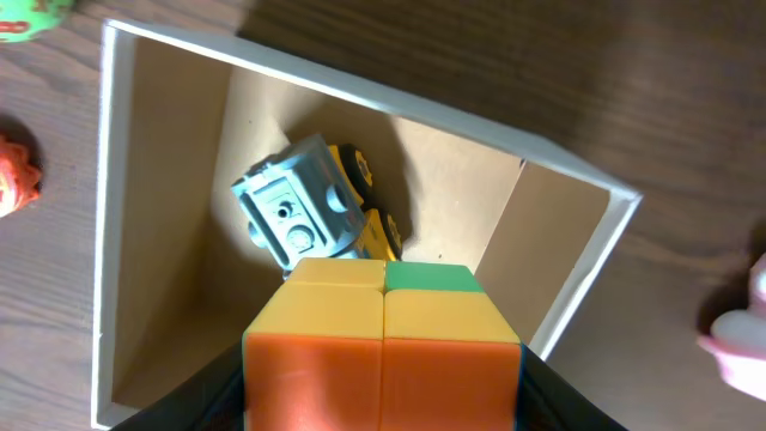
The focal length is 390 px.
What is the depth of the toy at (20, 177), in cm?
24.1
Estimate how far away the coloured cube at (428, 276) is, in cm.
10.2
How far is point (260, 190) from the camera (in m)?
0.17
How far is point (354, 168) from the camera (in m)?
0.21
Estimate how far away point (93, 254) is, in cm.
27.0
